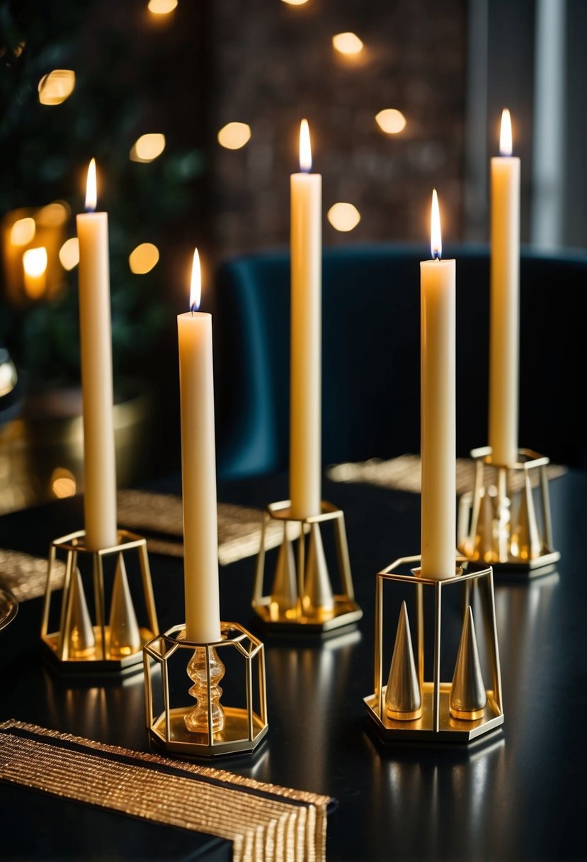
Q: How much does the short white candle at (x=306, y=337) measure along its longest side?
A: 28.0cm.
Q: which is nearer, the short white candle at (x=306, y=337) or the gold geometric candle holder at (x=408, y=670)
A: The gold geometric candle holder.
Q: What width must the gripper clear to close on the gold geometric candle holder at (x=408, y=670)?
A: 7.5cm.
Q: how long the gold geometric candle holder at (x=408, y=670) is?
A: 11.3cm.
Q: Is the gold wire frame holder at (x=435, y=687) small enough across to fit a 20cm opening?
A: Yes.
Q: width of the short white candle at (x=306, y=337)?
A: 2.0cm.
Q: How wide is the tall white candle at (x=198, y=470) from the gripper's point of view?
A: 1.8cm.
